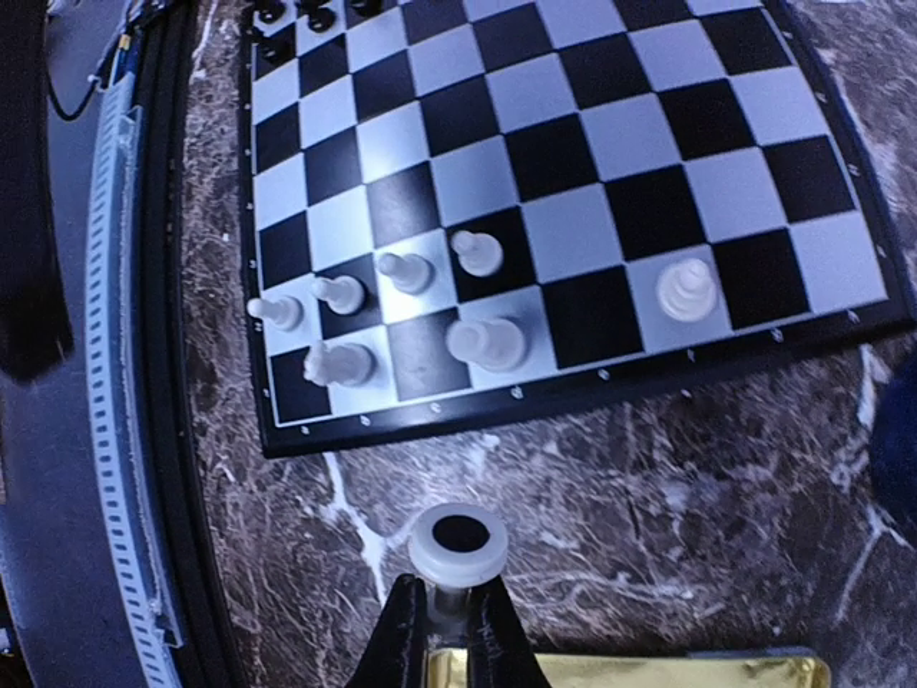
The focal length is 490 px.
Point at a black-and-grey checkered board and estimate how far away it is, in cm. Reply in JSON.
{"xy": [622, 136], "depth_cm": 16.4}
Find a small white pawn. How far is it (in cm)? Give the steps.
Location: (479, 251)
Endpoints: (457, 254), (502, 254)
Apparent size = 502 - 457 = 45 px
Actual size: about 1.6 cm
Distance from the camera = focal length * actual size / apparent size = 490 * 1.6 / 45 = 17.4 cm
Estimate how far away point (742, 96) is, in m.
0.147
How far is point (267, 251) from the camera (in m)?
0.222
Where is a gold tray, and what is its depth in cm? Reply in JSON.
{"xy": [565, 670], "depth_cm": 17.1}
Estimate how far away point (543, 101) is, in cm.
17.6
